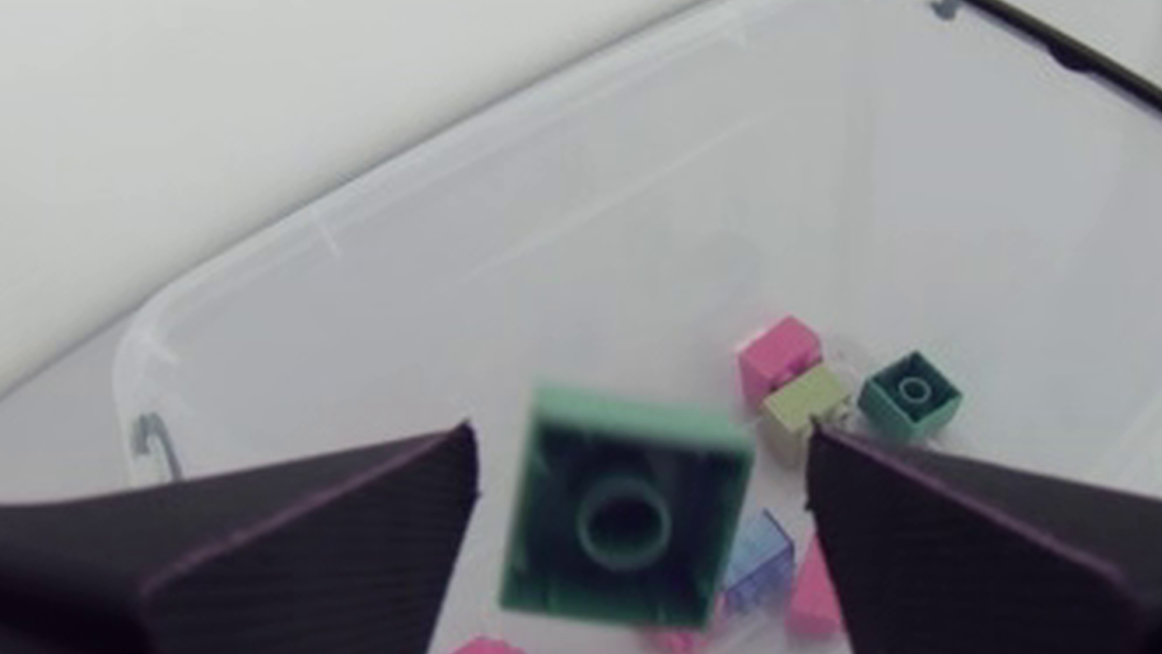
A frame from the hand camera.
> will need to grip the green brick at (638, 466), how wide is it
around 29 mm
